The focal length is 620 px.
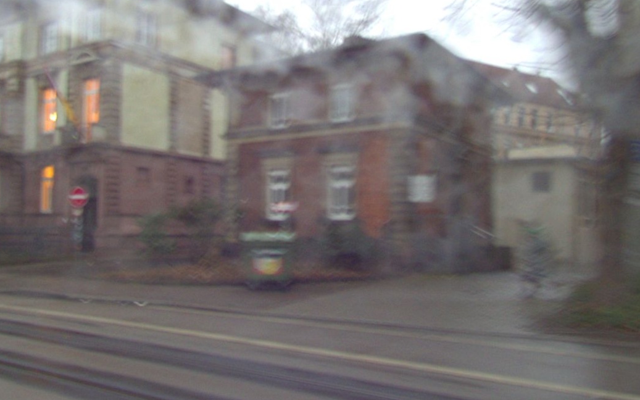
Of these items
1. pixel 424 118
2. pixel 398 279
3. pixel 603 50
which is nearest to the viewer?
pixel 603 50

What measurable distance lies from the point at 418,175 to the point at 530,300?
282 inches

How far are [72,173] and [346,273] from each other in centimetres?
1589

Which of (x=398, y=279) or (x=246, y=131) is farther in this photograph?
(x=246, y=131)

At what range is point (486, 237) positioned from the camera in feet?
88.7

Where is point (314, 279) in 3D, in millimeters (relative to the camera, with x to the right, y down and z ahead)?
(-183, 2090, 16619)

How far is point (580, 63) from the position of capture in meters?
10.6

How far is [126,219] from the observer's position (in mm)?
26978

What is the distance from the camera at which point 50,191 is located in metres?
29.1

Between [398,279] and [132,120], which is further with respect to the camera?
[132,120]

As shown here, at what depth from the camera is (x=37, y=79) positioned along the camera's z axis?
2928 cm

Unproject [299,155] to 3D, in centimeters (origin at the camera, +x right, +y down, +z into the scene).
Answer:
(-77, -153, 2203)

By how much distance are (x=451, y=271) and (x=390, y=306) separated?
7.10 metres

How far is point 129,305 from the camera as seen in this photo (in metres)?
13.1

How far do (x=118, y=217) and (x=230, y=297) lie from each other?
14160 mm

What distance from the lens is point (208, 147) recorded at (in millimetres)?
31723

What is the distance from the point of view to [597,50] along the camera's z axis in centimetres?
1087

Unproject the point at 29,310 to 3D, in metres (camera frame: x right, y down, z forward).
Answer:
(-5.47, 2.02, 11.08)

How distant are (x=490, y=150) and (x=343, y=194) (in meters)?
9.27

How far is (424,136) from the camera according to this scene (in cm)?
2124

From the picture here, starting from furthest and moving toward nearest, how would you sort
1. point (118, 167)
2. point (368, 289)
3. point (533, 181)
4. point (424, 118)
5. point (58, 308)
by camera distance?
point (533, 181)
point (118, 167)
point (424, 118)
point (368, 289)
point (58, 308)

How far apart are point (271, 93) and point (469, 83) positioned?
795 cm

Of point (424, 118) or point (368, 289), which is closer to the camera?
point (368, 289)
